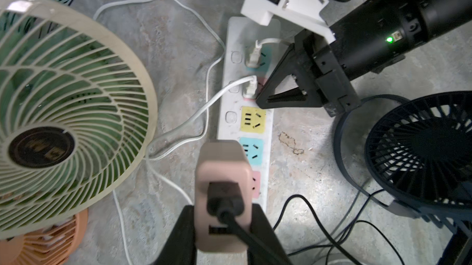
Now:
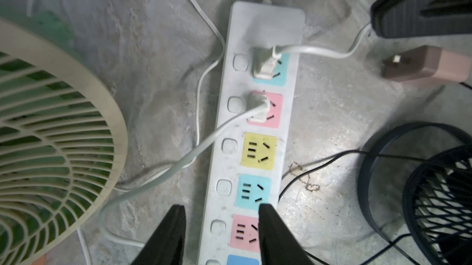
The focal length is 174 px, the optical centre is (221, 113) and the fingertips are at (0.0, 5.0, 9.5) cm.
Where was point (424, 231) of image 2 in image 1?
[382, 173]
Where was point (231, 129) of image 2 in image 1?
[232, 104]
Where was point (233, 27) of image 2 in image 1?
[230, 33]
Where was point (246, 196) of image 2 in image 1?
[245, 154]
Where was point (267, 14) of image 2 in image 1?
[253, 24]
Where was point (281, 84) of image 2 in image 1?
[266, 70]
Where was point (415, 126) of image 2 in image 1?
[370, 98]
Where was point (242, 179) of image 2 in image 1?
[241, 141]
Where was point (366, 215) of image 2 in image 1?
[342, 169]
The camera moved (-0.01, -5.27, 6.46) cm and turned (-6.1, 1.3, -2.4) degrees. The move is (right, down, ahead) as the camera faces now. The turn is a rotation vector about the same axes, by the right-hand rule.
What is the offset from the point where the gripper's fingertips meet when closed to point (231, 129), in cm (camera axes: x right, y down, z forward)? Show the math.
Match in image 1: (232, 104)
Lens distortion: small
With the camera's turn undone = (232, 104) rotated by (6.1, -1.3, 2.4) degrees = (229, 86)
Parallax in y = 86 − 129 = -43 px
Pixels from centre = 86 − 113 = -27 px
Depth = (focal length × move down − pixels from centre × move ahead) ÷ parallax = (174 × (-5.27) − (-27) × 6.46) ÷ (-43) = (-916.98 − (-174.42)) ÷ (-43) = -742.56 ÷ (-43) = 17.3 cm
Right of the camera = (x − centre x) × depth ÷ focal length = (231 − 221) × 17.3 ÷ 174 = 1.0 cm
Down from the camera = (y − centre y) × depth ÷ focal length = (129 − 113) × 17.3 ÷ 174 = 1.6 cm
From the fingertips = (right, down, depth) − fingertips = (1.0, 1.6, 17.3) − (0.0, 5.0, 9.5) = (1.0, -3.4, 7.8) cm
Would closing now pinch that exact spot? no
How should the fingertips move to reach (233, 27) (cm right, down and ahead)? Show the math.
Match in image 1: (230, 33)
Lens distortion: small, but non-square pixels can throw off triangulation
Estimated depth ≈ 17.7 cm
Right of the camera ≈ 1.2 cm
Down from the camera ≈ -8.2 cm
From the fingertips = (right, down, depth) − fingertips = (1.2, -8.2, 17.7) − (0.0, 5.0, 9.5) = (1.2, -13.2, 8.2) cm
Would closing now pinch that exact spot? no
